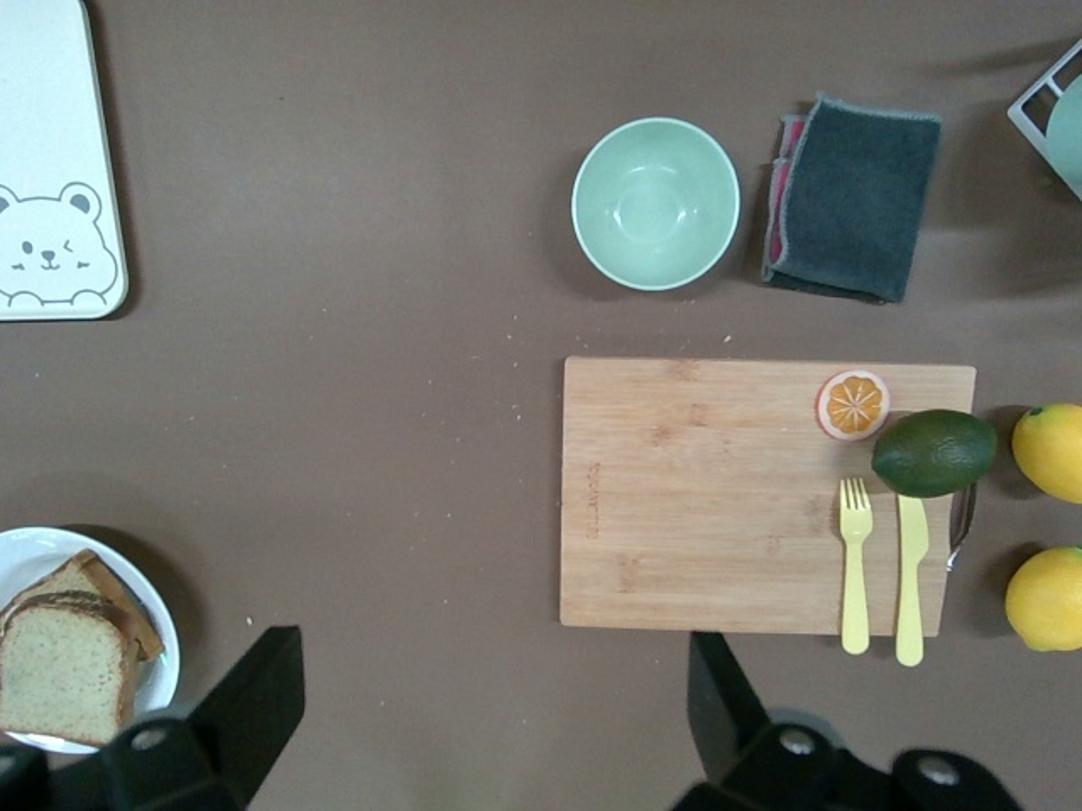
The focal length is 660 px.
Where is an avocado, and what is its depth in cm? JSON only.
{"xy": [932, 451], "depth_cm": 47.4}
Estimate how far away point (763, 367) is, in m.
0.53
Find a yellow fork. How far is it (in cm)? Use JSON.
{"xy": [854, 566], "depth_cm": 54.7}
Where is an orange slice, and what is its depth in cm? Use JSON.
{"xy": [851, 406], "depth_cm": 52.2}
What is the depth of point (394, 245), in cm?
53.7
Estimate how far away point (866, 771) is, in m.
0.10
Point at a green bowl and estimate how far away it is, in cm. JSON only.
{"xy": [655, 201], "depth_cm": 50.5}
